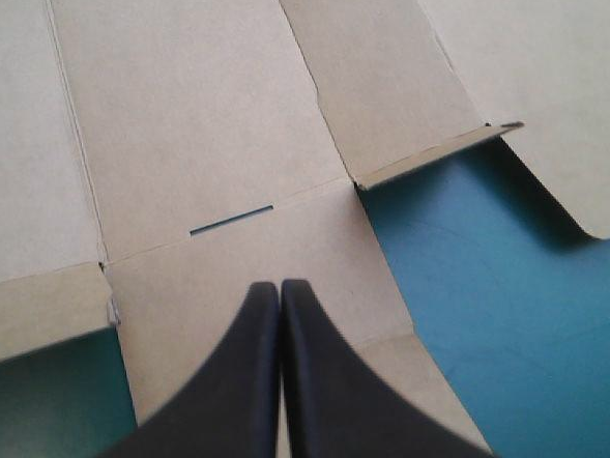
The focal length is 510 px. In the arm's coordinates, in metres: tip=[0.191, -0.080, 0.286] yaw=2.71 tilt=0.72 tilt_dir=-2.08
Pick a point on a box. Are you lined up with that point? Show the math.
Box: pixel (185, 94)
Spot straight below the gripper: (255, 353)
Error right in the picture ≈ -0.050 m
Error up in the picture ≈ 0.182 m
Picture right, in the arm's axes = (cos(yaw), sin(yaw)) = (cos(2.71), sin(2.71)) = (-0.908, 0.418)
Picture up, in the arm's axes = (-sin(yaw), cos(yaw)) = (-0.418, -0.908)
Move = error right × picture right + error up × picture up = -0.050 × (-0.908, 0.418) + 0.182 × (-0.418, -0.908) = (-0.031, -0.186) m
Goal = tip + move = (0.191, -0.080) + (-0.031, -0.186) = (0.160, -0.266) m
Length of the move = √((-0.031)² + (-0.186)²) = 0.189 m
Lined up (within 0.02 m)? 0.189 ≥ 0.02, so no
